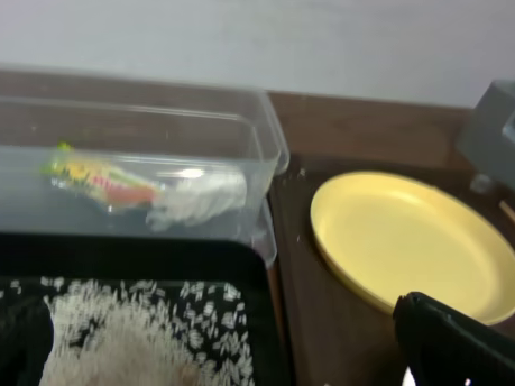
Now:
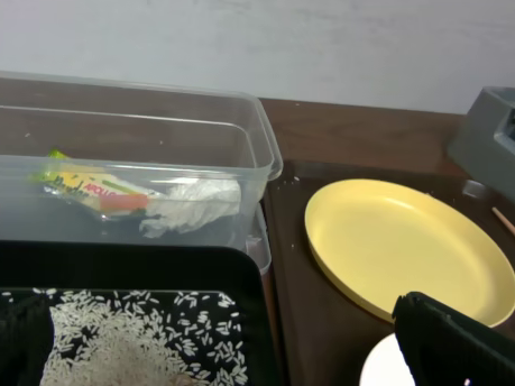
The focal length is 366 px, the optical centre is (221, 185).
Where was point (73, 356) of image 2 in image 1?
[81, 345]
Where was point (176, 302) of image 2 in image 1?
[182, 295]
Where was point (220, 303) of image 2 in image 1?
[226, 296]
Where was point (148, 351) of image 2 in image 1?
[154, 342]
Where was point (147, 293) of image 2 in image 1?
[154, 283]
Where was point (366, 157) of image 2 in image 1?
[372, 151]
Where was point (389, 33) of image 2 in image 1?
[397, 25]
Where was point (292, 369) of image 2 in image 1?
[297, 361]
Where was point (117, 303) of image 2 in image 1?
[123, 294]
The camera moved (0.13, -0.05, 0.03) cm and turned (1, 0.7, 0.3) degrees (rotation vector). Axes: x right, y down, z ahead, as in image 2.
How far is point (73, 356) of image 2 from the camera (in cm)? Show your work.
Same point in image 1: (81, 345)
Lens distortion: small
Without the rotation = (81, 345) rotated by (-1, -0.7, -0.3) degrees = (76, 354)
Shift in x = 76 − 73 = 3 px, too small to triangulate
Depth by eye ≈ 23.1 cm
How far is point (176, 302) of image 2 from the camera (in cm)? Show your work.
Same point in image 1: (182, 295)
Lens distortion: small
Without the rotation = (182, 295) rotated by (-1, -0.7, -0.3) degrees = (178, 302)
Shift in x = 178 − 176 = 2 px, too small to triangulate
Depth by eye ≈ 27.4 cm
